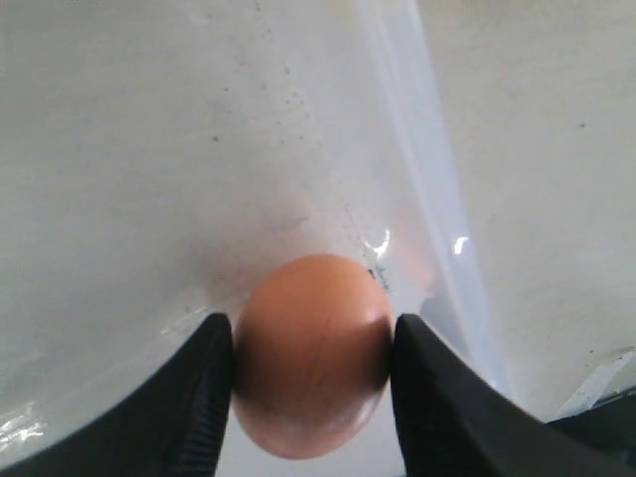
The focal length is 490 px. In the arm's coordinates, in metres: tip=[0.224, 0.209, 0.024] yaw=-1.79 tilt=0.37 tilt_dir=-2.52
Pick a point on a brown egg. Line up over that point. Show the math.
Brown egg: pixel (312, 337)
Spot straight below the gripper: (314, 348)
Offset right in the picture ≈ -0.003 m
Offset up in the picture ≈ 0.012 m
Picture right, in the arm's axes = (cos(yaw), sin(yaw)) = (cos(-1.79), sin(-1.79)) = (-0.217, -0.976)
Picture up, in the arm's axes = (-sin(yaw), cos(yaw)) = (0.976, -0.217)
Move = offset right × picture right + offset up × picture up = -0.003 × (-0.217, -0.976) + 0.012 × (0.976, -0.217) = (0.012, 0.000) m
Target = tip + move = (0.224, 0.209) + (0.012, 0.000) = (0.236, 0.209) m
Distance to move = √(0.012² + 0.000²) = 0.012 m
Already lined up (within 0.02 m)? 0.012 < 0.02, so yes
